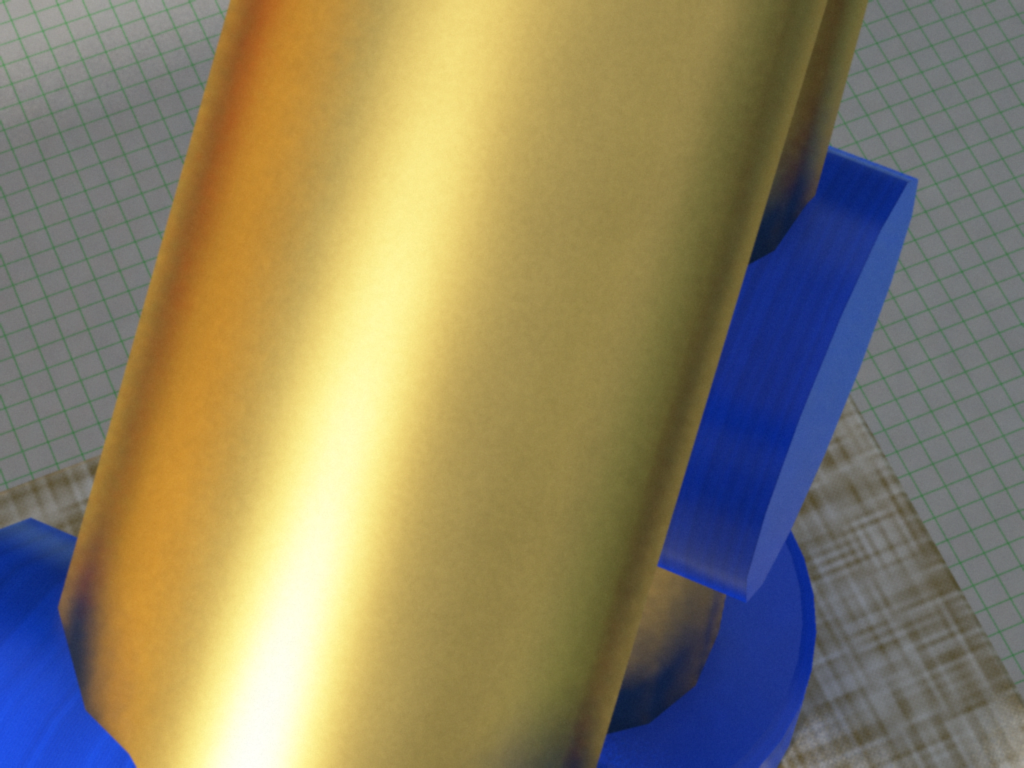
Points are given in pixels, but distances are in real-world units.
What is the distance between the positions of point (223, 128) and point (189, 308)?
0.02 m

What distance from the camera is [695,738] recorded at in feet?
2.24

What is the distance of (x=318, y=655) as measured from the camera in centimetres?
31.1

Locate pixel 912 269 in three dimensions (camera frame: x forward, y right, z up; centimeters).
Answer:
(187.8, 27.7, 7.9)

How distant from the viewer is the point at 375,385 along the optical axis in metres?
0.31

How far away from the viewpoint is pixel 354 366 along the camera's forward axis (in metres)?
0.31

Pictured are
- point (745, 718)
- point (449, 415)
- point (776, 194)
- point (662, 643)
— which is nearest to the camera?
point (449, 415)

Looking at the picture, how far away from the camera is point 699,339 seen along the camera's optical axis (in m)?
0.33

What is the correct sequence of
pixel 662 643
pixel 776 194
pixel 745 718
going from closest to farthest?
pixel 776 194
pixel 662 643
pixel 745 718

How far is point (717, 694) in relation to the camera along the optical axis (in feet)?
2.26

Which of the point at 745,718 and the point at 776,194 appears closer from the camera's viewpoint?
the point at 776,194

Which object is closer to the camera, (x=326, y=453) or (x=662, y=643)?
(x=326, y=453)

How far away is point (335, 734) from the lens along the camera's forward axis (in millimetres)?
311

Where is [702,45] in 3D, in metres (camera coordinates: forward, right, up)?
(0.312, 0.022, 0.039)

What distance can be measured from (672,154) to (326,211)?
0.133 ft

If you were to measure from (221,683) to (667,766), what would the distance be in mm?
379

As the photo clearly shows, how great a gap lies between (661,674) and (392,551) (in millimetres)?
358

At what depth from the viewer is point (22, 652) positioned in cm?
32.8

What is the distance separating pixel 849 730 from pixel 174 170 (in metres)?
1.25

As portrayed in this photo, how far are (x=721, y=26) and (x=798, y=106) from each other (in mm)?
176

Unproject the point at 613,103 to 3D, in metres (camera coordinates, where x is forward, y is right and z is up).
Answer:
(0.309, 0.012, 0.032)

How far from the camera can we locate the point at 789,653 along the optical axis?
0.69m
